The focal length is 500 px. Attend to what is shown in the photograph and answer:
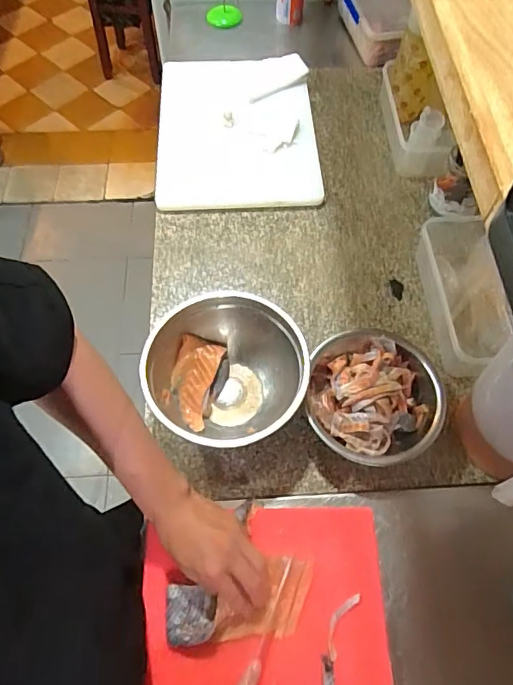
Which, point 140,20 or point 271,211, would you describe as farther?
point 140,20

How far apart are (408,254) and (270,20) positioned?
0.85 meters

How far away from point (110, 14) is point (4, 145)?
0.83m

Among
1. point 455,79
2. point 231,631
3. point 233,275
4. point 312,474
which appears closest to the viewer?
point 455,79

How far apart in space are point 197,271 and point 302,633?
54.5cm

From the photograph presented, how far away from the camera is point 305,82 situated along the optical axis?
41.56 inches

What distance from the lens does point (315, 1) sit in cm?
124.4

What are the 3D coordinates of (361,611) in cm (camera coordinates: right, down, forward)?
(12.0, 30.4, 58.8)

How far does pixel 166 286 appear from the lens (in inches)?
33.12

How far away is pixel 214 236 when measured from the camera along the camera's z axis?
0.89 meters

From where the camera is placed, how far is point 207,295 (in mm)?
704

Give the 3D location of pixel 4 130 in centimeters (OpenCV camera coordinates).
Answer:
(-125.6, -106.2, 249.0)

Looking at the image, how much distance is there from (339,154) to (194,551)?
77.2 centimetres

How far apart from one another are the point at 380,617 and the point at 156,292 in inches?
22.03

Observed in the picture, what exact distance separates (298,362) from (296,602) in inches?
11.15

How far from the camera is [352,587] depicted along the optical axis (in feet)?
1.96

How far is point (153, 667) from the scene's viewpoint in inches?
22.53

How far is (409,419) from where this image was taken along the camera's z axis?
2.263ft

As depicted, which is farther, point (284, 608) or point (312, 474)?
point (312, 474)

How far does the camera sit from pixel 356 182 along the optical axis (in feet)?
3.03

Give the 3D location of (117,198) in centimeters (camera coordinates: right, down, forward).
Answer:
(-60.6, -63.4, 218.9)

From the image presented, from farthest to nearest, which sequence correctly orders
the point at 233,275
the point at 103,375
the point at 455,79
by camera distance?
1. the point at 233,275
2. the point at 103,375
3. the point at 455,79
